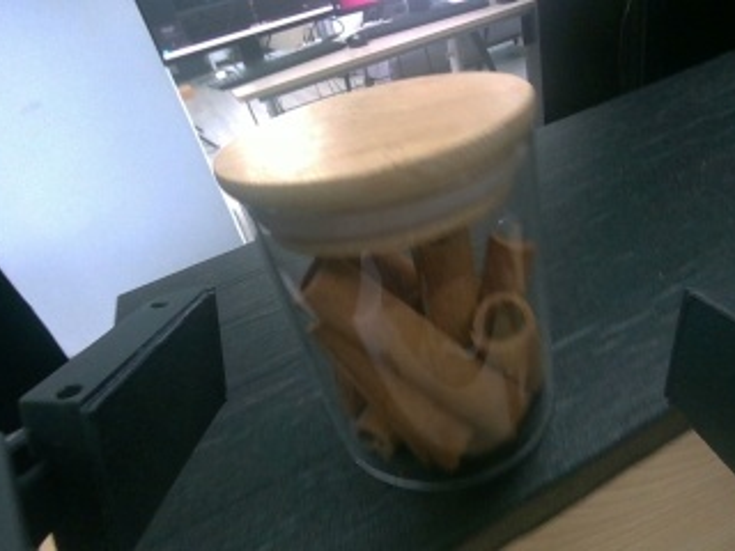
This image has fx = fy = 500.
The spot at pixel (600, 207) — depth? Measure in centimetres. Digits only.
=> 21.3
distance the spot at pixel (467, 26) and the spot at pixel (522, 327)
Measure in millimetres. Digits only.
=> 1632
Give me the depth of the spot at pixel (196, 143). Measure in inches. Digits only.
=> 62.7
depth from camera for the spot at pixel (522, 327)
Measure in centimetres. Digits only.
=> 10.8
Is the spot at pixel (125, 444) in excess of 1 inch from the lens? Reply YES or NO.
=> YES.
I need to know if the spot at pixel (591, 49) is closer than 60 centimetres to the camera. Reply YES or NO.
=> NO.
